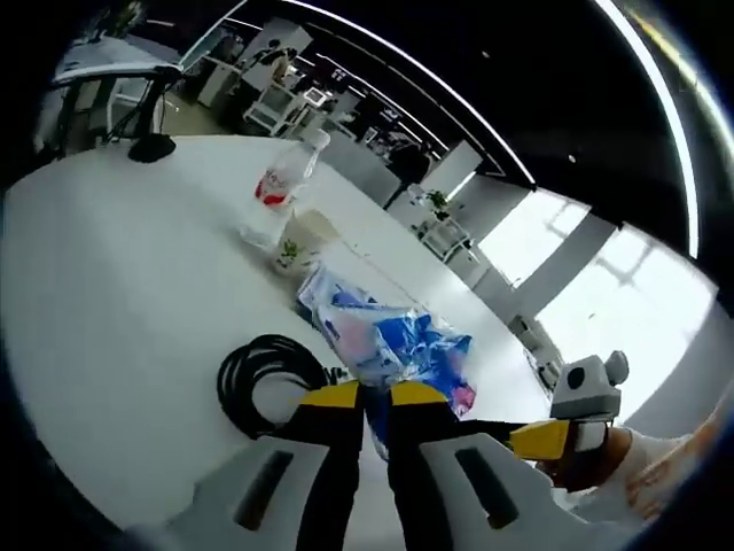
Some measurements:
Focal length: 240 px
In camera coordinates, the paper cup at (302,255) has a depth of 0.292 metres.
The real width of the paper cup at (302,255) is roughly 0.055 metres.
